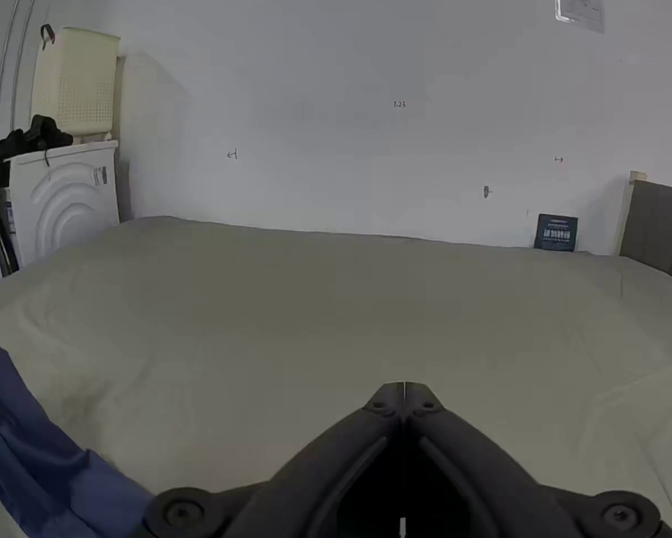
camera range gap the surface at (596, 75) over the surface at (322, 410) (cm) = 37.0
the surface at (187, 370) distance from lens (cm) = 42.5
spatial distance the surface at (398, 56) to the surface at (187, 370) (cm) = 108.5
